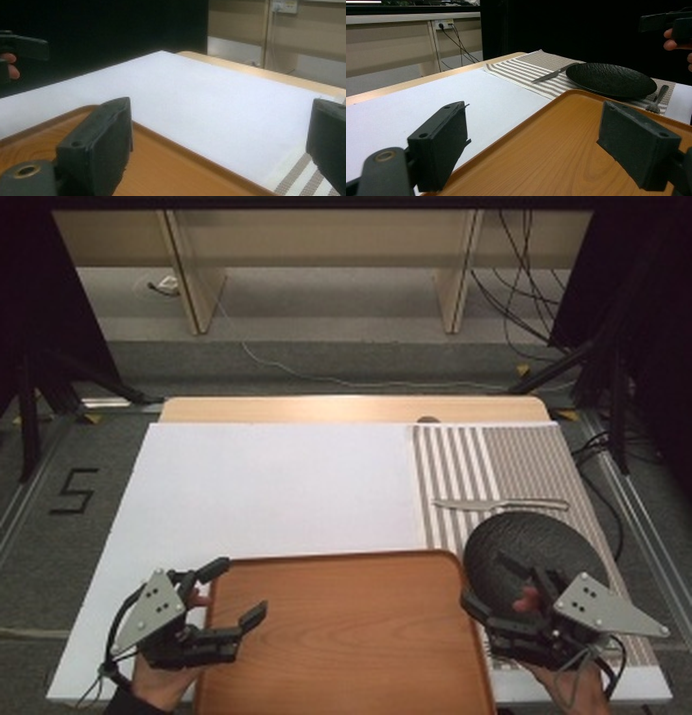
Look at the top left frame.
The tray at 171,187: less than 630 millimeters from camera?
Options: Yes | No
Yes

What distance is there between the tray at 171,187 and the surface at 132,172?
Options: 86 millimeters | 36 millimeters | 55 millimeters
55 millimeters

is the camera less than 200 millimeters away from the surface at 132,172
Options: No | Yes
No

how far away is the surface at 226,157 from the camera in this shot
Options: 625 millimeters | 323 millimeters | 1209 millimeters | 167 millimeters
323 millimeters

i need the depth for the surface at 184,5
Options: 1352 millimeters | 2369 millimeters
1352 millimeters

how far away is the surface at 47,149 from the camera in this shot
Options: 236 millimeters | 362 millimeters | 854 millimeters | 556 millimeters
362 millimeters

